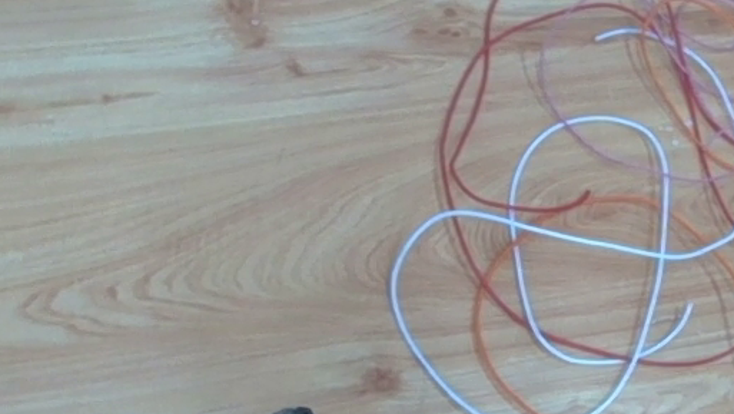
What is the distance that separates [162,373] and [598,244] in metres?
0.192

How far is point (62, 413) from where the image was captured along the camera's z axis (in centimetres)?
36.3

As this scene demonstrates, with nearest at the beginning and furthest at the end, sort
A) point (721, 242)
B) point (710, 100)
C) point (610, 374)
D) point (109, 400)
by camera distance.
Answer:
point (109, 400), point (610, 374), point (721, 242), point (710, 100)

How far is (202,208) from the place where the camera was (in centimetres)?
39.8

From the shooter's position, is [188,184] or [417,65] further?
[417,65]

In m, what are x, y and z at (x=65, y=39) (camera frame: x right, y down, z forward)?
(-0.119, -0.066, 0.418)

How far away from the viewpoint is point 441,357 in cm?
38.6

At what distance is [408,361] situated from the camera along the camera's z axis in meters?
0.384

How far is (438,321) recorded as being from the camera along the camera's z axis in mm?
391

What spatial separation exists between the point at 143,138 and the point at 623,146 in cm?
21.0

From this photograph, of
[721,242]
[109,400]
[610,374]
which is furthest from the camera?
[721,242]

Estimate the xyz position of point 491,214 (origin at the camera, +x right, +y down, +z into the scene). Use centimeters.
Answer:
(5.5, 0.3, 41.2)

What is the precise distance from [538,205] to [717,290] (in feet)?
0.307

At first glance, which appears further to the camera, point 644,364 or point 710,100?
point 710,100

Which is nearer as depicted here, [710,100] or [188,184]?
[188,184]

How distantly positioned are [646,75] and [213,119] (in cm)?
20.3

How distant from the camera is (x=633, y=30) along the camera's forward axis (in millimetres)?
457

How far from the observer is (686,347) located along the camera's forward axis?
0.400m

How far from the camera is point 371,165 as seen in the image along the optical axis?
414mm

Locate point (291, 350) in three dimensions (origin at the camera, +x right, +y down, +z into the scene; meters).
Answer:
(-0.029, 0.057, 0.381)

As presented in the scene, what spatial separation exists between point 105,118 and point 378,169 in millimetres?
110

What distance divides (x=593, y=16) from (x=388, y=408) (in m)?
0.219

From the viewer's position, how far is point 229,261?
15.41 inches
